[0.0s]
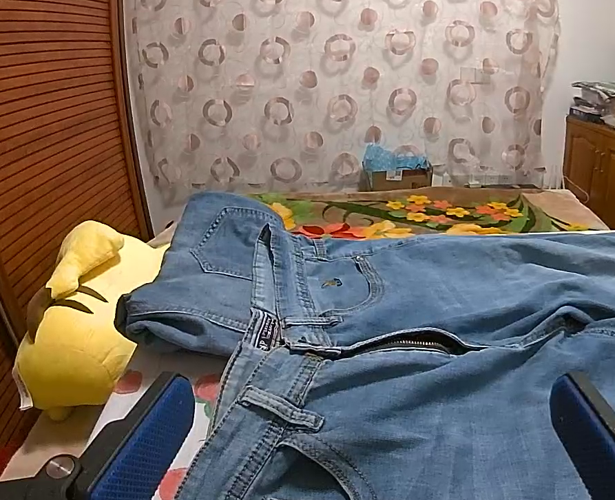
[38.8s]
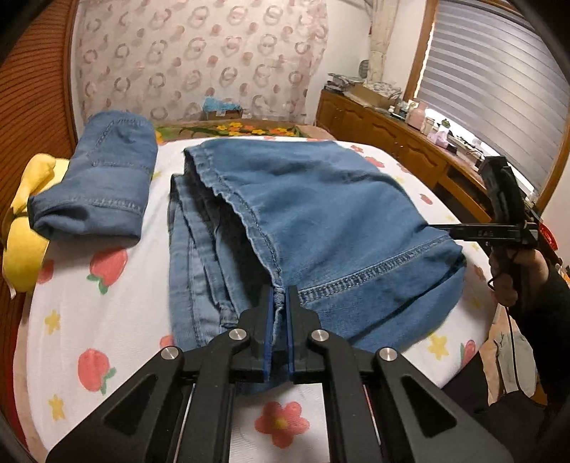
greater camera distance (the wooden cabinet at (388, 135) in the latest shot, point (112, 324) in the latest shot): The wooden cabinet at (388, 135) in the latest shot
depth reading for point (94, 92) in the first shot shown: 0.977 meters
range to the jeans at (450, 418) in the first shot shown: 0.256 meters
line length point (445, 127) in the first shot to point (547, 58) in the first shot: 0.674 meters
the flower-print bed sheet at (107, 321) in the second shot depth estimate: 0.122 meters
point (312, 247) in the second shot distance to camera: 0.152 meters
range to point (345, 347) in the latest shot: 0.067 meters
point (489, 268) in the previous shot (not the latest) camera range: 0.424 meters
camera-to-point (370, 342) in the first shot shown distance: 0.304 meters
